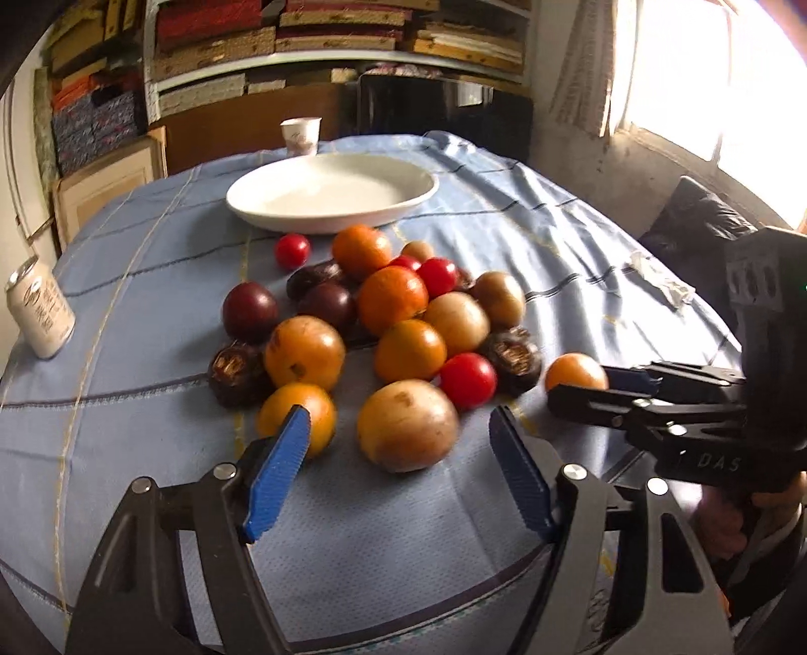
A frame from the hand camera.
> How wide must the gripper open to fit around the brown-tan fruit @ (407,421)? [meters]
0.047 meters
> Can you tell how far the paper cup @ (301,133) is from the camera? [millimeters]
460 millimeters
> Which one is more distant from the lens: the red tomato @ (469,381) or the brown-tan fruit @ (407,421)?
The red tomato
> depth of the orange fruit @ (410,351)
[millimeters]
164 millimeters
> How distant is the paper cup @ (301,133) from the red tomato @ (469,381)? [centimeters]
53.5 centimeters
